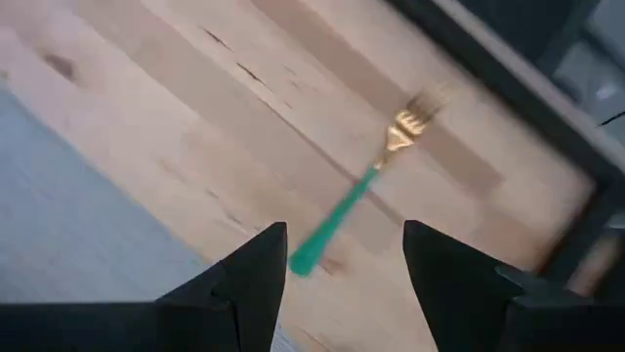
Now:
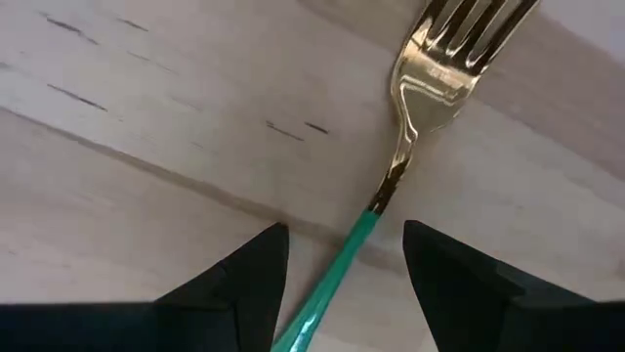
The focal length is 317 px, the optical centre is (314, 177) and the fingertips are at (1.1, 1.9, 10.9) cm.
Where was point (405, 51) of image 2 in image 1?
[395, 118]
